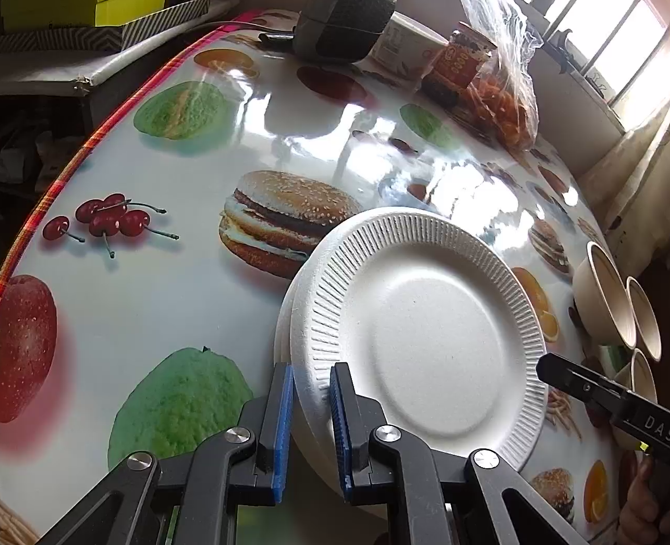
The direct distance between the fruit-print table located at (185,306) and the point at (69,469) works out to 0.10 m.
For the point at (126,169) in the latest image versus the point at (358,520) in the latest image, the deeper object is the point at (126,169) in the latest image.
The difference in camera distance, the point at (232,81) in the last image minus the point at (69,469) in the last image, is 0.17 m.
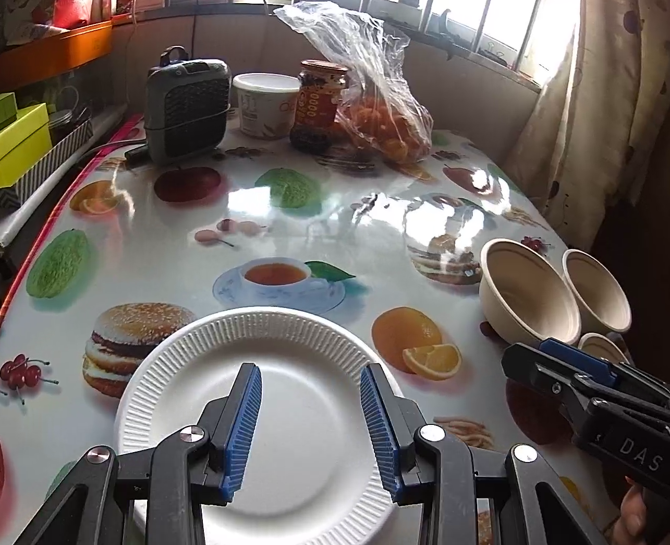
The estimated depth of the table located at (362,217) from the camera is 0.36 m.
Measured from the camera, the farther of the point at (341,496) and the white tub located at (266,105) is the white tub located at (266,105).
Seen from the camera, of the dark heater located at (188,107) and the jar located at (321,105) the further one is the jar.
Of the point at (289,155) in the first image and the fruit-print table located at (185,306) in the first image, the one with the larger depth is the point at (289,155) in the first image.
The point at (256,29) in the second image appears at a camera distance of 0.51 m.
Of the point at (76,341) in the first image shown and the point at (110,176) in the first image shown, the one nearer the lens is the point at (76,341) in the first image shown.
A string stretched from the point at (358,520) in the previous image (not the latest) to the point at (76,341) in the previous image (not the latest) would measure 0.16 m.
